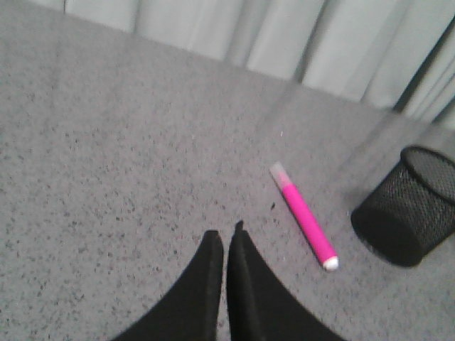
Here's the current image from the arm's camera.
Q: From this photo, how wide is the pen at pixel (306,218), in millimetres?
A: roughly 17 mm
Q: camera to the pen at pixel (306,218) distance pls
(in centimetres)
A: roughly 34.0 cm
